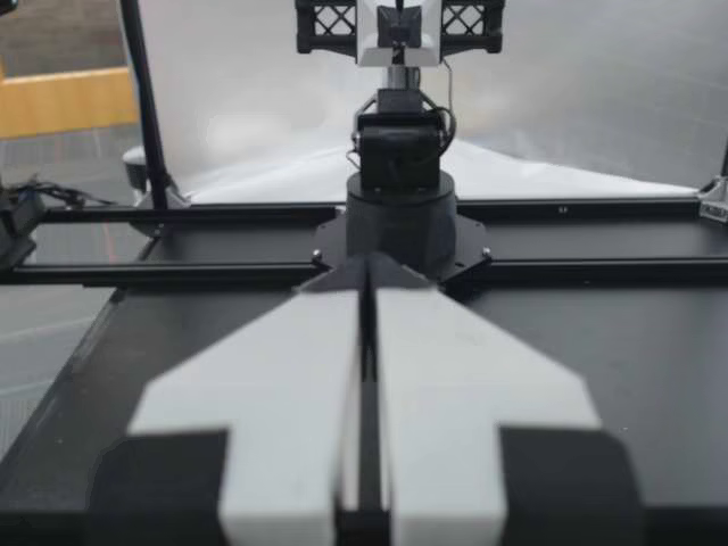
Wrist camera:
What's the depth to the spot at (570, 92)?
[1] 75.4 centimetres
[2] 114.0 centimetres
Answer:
2
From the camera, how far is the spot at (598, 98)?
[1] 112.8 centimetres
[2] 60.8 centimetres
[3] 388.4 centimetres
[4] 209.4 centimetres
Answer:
1
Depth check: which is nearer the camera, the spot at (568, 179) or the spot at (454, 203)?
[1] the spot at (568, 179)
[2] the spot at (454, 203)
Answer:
2
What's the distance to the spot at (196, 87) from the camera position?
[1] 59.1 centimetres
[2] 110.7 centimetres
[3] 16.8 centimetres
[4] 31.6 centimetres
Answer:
2
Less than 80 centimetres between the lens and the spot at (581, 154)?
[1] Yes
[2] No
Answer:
2
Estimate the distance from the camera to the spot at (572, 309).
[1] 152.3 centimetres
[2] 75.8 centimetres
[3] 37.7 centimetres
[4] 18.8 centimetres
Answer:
2
